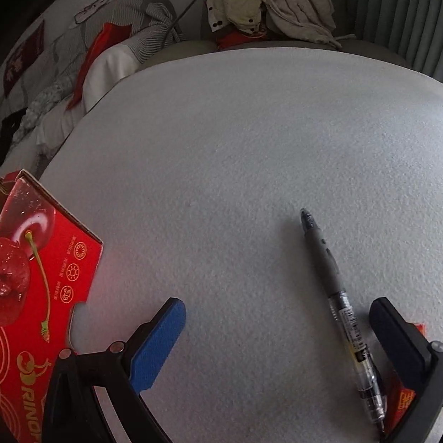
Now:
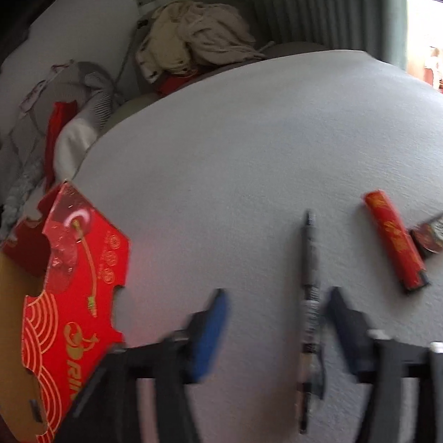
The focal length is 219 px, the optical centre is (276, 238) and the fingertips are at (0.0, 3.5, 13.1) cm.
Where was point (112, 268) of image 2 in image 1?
[73, 284]
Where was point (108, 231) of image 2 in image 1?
[74, 236]
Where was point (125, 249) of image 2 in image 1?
[93, 258]
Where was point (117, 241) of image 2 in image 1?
[83, 249]
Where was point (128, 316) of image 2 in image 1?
[85, 337]
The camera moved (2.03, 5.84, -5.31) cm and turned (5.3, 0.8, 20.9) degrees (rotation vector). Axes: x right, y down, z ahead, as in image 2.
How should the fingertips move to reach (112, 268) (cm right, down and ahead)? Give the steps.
In image 1: (73, 284)
Lens distortion: too large to triangulate
Depth ~ 13.8 cm
Right of the camera ~ -13.2 cm
Down from the camera ~ 2.4 cm
Offset = (right, down, depth) - fingertips = (-13.2, 2.4, 13.8) - (0.0, 3.5, 13.1) = (-13.2, -1.1, 0.7) cm
Is that point where the fingertips would close? no
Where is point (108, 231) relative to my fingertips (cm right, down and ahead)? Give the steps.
In image 1: (74, 236)
Lens distortion: too large to triangulate
Depth ~ 14.0 cm
Right of the camera ~ -13.8 cm
Down from the camera ~ -0.6 cm
Offset = (right, down, depth) - fingertips = (-13.8, -0.6, 14.0) - (0.0, 3.5, 13.1) = (-13.8, -4.1, 0.9) cm
Is that point where the fingertips would close? no
